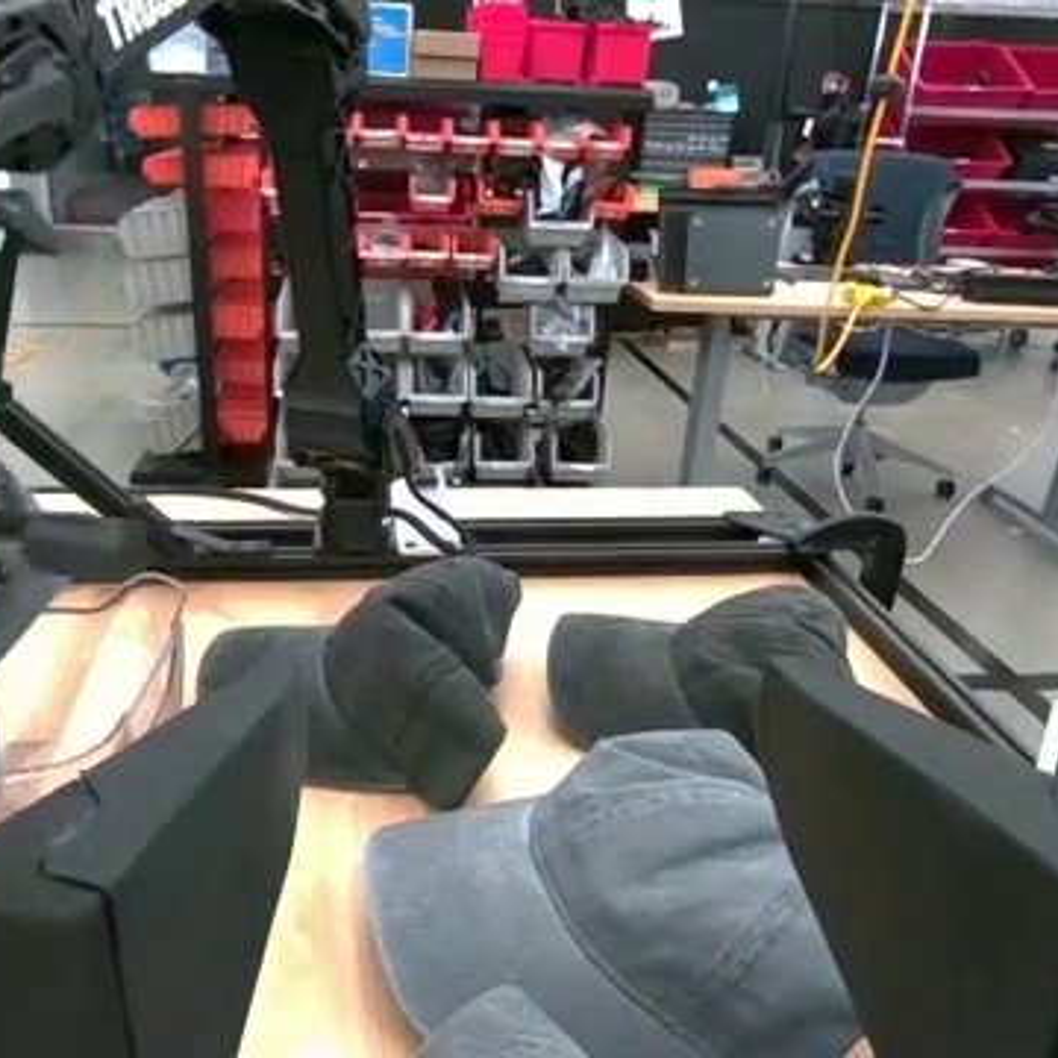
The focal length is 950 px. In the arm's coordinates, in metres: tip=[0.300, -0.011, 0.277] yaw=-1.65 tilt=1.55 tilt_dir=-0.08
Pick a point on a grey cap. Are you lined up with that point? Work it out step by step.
Grey cap: pixel (392, 674)
Where the gripper would land if lowered vertically: below the picture
Error right in the picture ≈ -0.030 m
Error up in the picture ≈ 0.355 m
Picture right, in the arm's axes = (cos(yaw), sin(yaw)) = (cos(-1.65), sin(-1.65)) = (-0.079, -0.997)
Picture up, in the arm's axes = (-sin(yaw), cos(yaw)) = (0.997, -0.079)
Move = error right * picture right + error up * picture up = -0.030 * (-0.079, -0.997) + 0.355 * (0.997, -0.079) = (0.356, 0.002) m
Target = tip + move = (0.300, -0.011) + (0.356, 0.002) = (0.656, -0.009) m
Distance to move = sqrt(0.356^2 + 0.002^2) = 0.356 m
Lined up (within 0.02 m)? 0.356 >= 0.02, so no
